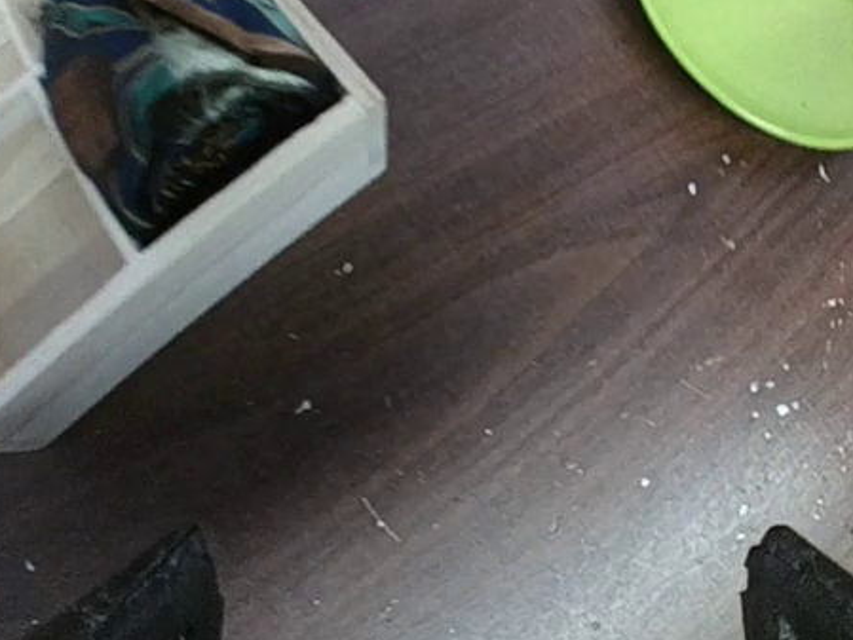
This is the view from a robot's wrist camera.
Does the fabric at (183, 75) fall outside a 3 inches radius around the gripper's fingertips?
Yes.

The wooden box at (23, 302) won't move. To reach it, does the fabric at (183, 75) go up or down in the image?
down

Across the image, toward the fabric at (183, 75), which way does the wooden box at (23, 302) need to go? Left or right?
right

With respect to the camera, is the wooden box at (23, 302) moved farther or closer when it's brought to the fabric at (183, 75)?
closer

